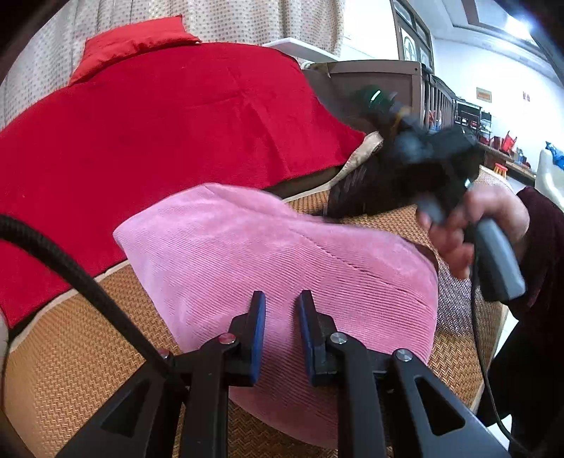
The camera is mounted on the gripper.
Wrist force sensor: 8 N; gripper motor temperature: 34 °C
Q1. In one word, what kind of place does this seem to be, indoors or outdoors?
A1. Indoors

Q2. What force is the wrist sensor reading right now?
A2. 8 N

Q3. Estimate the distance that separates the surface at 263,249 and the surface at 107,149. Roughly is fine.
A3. Roughly 429 millimeters.

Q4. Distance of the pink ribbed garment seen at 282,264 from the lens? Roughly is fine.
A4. Roughly 147 millimeters.

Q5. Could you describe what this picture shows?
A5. A pink piece of fabric lies on a tan woven surface in front of black gripper fingers, with a red cloth behind it and a person's hand holding a dark handheld device on the right.

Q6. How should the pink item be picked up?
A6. Pinch a fold gently and lift.

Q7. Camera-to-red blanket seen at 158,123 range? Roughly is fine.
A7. Roughly 367 millimeters.

